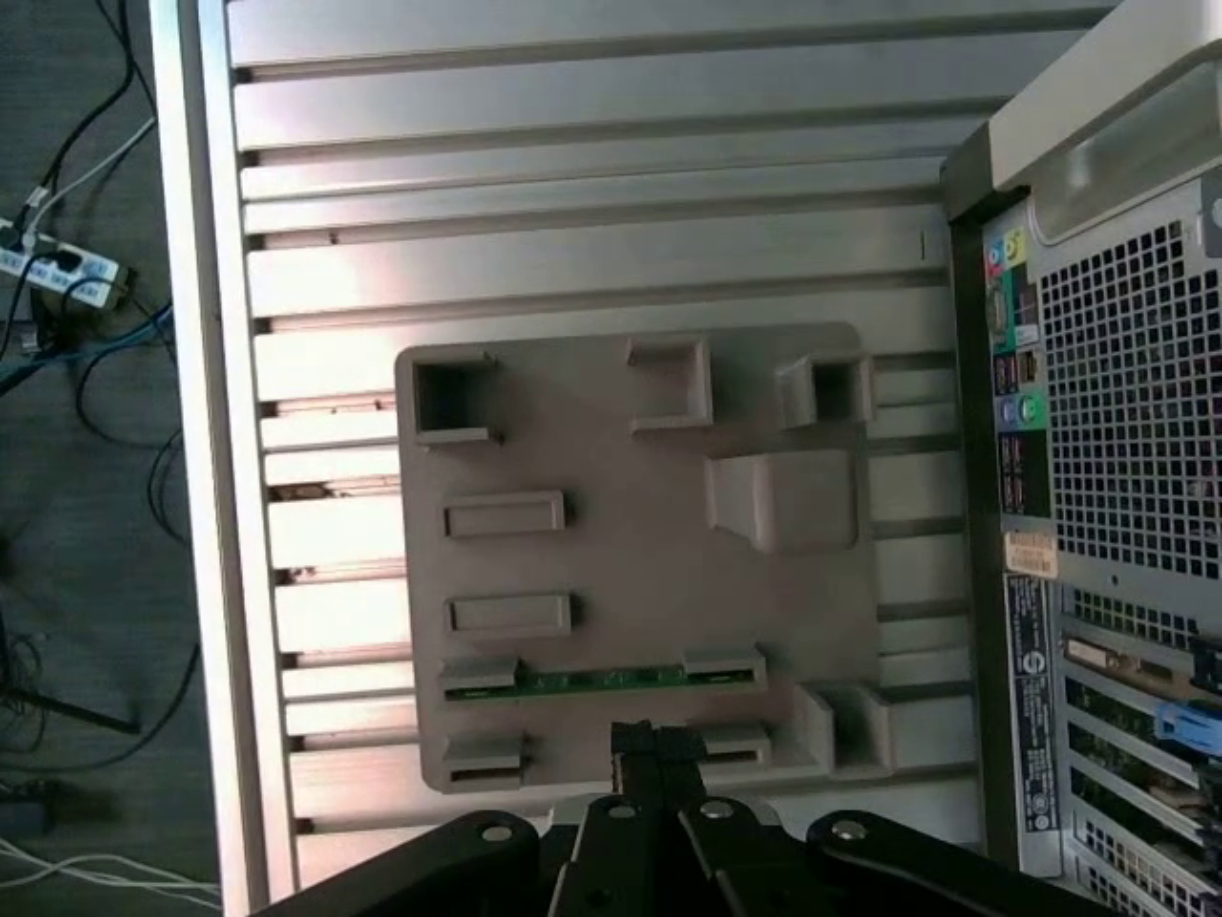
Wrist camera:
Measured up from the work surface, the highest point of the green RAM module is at 2.8 centimeters.
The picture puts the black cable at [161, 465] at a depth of 116.6 centimeters.
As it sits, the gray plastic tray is 14.4 centimeters tall.
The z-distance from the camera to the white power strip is 113.2 centimeters.
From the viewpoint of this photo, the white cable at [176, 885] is 118.1 centimeters away.
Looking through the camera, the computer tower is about 27.0 centimeters away.
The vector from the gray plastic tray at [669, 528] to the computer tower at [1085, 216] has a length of 20.3 centimeters.
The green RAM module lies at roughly 33.9 centimeters from the camera.
